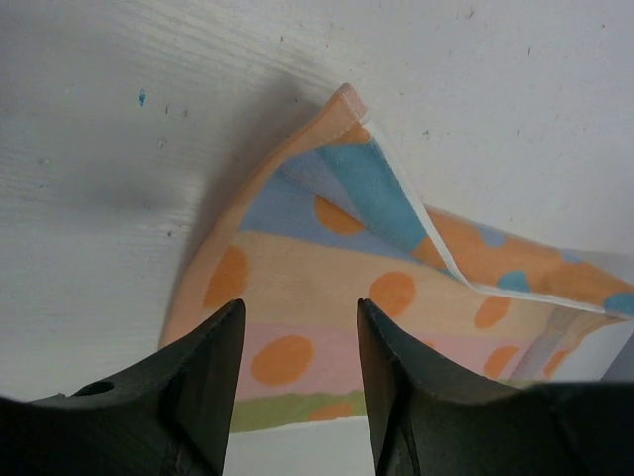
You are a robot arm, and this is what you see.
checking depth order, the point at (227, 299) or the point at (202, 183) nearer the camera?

The point at (202, 183).

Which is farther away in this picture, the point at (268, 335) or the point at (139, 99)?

The point at (268, 335).

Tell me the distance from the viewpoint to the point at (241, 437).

11.0 inches.

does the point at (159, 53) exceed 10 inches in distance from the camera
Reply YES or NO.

NO.

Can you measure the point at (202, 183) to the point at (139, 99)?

1.8 inches.

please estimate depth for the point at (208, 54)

6.4 inches.

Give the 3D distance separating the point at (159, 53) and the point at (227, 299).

5.1 inches.

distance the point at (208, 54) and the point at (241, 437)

9.9 inches.

